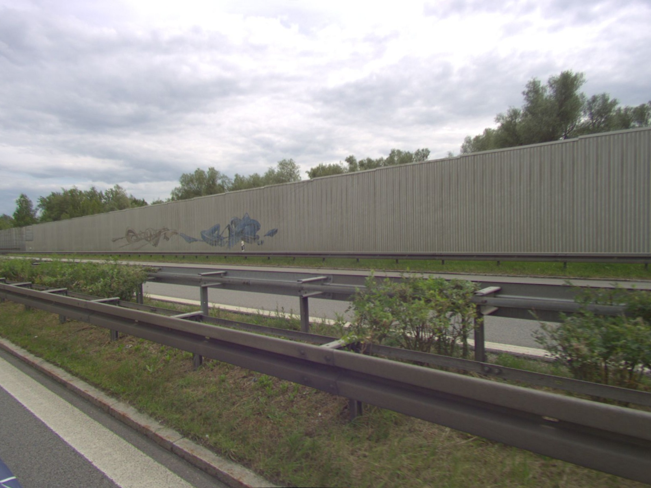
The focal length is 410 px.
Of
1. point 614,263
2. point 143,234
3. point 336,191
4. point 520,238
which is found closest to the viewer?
point 614,263

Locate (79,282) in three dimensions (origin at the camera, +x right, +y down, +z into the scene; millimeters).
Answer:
(-4372, 674, 6924)

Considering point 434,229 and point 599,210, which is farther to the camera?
point 434,229

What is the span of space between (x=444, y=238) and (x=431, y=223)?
0.85 m

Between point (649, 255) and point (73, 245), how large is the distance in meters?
53.2

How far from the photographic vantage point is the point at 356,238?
20355 mm

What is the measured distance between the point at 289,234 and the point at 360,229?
16.2ft

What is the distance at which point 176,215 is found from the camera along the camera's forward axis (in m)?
31.4

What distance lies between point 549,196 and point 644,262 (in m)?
3.86

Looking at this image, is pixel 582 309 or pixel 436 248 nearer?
pixel 582 309

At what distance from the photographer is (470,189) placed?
1682 cm

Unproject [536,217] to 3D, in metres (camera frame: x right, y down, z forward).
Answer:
(7.67, -0.93, 15.43)

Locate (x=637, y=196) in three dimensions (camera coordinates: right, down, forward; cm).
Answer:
(992, -147, 1371)

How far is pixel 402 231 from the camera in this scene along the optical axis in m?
18.8

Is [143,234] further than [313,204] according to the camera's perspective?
Yes

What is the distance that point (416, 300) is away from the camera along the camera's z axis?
3.40m

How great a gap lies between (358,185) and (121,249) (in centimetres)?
2843

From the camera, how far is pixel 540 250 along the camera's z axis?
15.4m

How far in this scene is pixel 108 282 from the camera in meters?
6.78

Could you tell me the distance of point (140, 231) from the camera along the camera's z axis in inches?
1400

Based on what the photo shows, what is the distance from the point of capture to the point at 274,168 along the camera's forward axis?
54294 mm

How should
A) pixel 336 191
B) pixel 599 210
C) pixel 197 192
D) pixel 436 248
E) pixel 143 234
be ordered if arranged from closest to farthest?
pixel 599 210 < pixel 436 248 < pixel 336 191 < pixel 143 234 < pixel 197 192

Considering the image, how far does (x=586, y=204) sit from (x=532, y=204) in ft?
5.30
